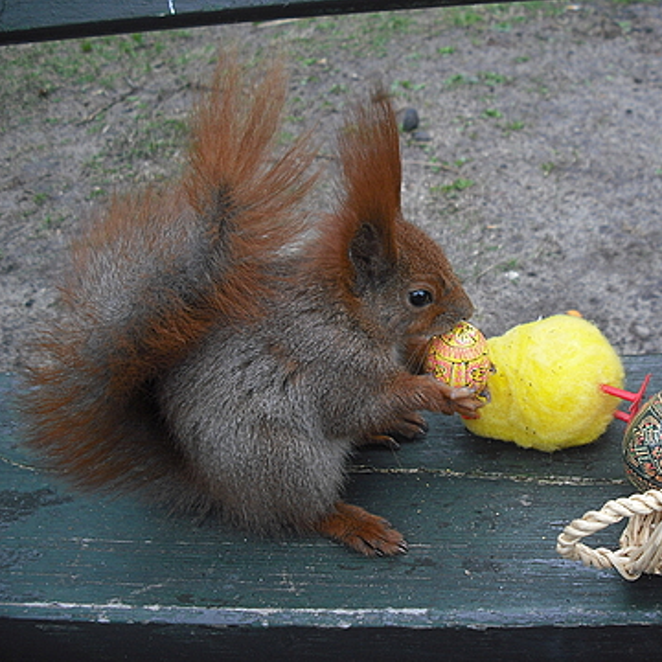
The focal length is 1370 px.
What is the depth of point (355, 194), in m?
0.504
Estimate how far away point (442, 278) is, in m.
0.539
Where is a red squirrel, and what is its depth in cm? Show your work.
Pixel: (247, 326)
Edge pixels: (136, 488), (394, 116)
Size in pixels = √((394 - 136)² + (488 - 116)²) = 453 px
Actual size ≈ 17.0 cm
Distance = focal length · actual size / size in pixels = 1370 · 17.0 / 453 = 51.4 cm
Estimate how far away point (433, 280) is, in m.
0.537
